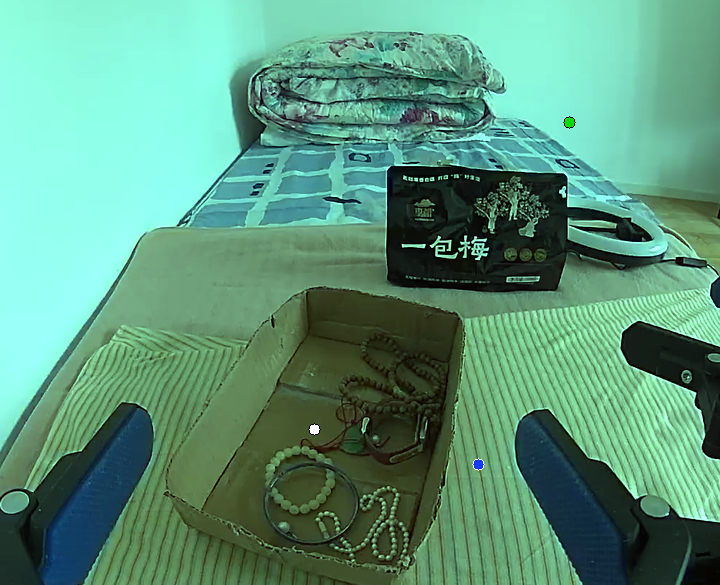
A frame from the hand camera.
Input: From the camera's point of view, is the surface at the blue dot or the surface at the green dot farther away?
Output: surface at the green dot
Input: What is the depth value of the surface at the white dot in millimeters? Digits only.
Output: 367
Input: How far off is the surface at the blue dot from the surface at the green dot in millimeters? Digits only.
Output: 1767
